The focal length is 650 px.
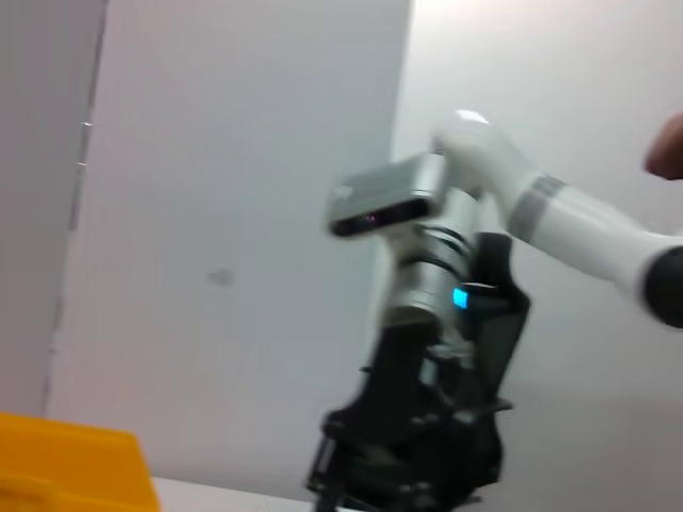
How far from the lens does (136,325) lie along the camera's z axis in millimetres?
842

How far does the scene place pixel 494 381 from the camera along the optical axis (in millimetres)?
2230

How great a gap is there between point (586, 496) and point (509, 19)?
6.144 feet

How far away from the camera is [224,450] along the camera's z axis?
2.761ft

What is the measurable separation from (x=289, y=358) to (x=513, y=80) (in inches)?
73.83

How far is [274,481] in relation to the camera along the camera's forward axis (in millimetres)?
843

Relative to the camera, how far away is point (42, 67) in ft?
2.419

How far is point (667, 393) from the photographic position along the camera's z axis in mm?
2577

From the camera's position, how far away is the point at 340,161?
844 mm

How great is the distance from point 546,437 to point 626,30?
5.180 ft

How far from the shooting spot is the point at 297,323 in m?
0.843

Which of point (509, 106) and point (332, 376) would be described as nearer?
point (332, 376)

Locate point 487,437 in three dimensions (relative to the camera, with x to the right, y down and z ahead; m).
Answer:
(0.480, 0.562, 2.052)

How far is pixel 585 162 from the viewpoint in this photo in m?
2.411

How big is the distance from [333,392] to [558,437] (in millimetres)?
2049

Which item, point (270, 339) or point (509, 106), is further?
point (509, 106)

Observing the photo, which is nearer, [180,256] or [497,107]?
[180,256]

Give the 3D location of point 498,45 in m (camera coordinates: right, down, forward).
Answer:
(0.601, -0.782, 2.392)

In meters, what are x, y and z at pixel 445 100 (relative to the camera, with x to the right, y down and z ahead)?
(0.411, -0.586, 2.410)

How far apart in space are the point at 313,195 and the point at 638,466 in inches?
91.66

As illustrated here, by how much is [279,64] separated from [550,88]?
5.913 feet
